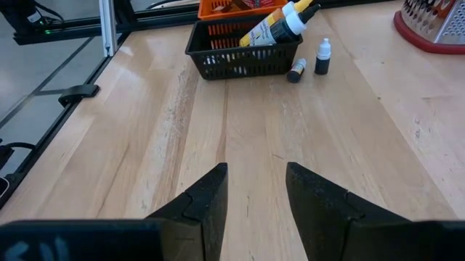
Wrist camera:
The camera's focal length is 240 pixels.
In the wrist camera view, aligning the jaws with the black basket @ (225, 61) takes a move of 22 millimetres left and 32 millimetres up.
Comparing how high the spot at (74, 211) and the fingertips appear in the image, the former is lower.
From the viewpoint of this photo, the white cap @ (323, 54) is 309 millimetres away.
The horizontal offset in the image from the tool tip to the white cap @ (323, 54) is 107 millimetres right.
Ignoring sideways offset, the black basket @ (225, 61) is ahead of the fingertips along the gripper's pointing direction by 247 millimetres.
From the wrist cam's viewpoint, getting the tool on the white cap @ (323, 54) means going up.
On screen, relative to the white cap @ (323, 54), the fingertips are lower.
